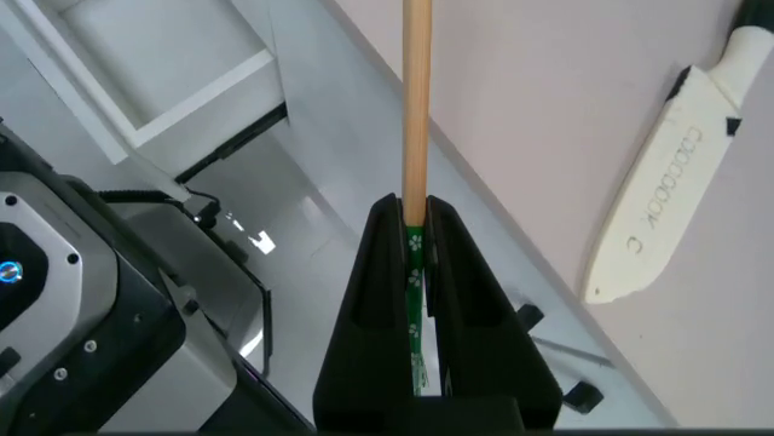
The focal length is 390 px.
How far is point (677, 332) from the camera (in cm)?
21.1
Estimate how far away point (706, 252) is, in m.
0.215
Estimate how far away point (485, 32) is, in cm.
20.7
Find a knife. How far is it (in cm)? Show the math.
Location: (671, 193)
Edge pixels: (648, 135), (716, 170)
Size in the image = sqrt((716 - 648)^2 + (170 - 135)^2) = 76 px
Physical size: about 3.9 cm
Depth = focal length * physical size / size in the image = 390 * 3.9 / 76 = 20.0 cm
